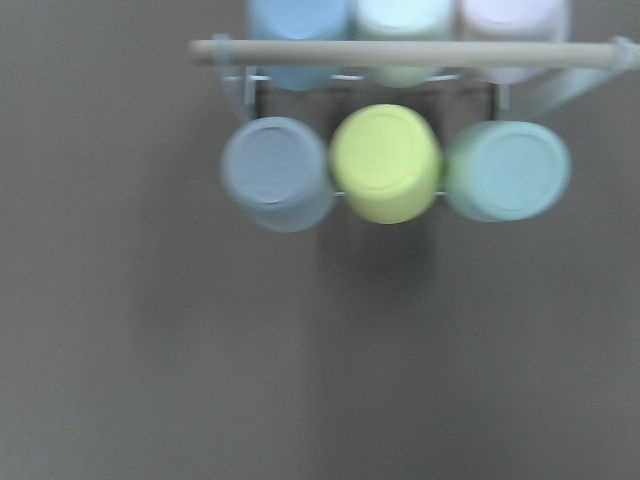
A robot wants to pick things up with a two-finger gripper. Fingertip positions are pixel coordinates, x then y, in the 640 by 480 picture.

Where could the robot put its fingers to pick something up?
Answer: [[330, 110], [338, 227]]

